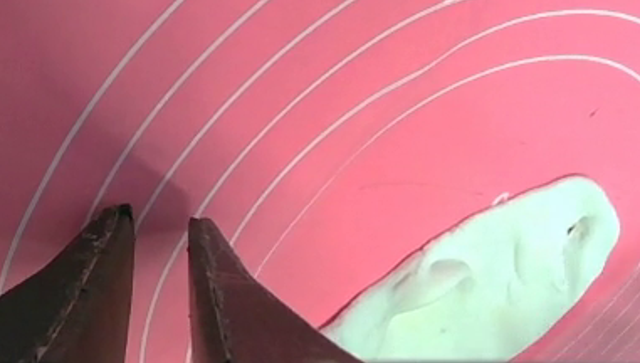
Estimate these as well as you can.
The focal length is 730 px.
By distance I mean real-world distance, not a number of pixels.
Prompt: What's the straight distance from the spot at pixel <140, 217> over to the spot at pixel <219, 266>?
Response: approximately 4.5cm

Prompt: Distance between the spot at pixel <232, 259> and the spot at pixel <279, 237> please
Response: approximately 5.8cm

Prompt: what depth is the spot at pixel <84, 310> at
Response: approximately 9.0cm

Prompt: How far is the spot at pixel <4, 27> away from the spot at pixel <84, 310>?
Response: approximately 5.1cm

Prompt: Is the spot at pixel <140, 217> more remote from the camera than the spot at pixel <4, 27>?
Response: yes

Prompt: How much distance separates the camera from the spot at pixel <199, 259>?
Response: approximately 11.4cm

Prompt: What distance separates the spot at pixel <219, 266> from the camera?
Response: approximately 10.9cm

